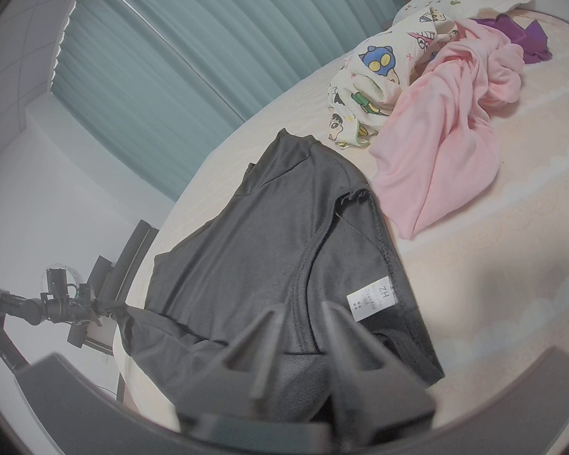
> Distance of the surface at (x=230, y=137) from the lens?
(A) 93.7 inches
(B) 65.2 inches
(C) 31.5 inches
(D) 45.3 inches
(D)
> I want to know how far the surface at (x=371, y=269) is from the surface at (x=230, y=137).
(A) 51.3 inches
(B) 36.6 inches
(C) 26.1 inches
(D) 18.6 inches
(A)
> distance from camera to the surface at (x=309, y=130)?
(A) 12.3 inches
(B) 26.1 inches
(A)
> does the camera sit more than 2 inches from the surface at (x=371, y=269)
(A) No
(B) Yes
(B)
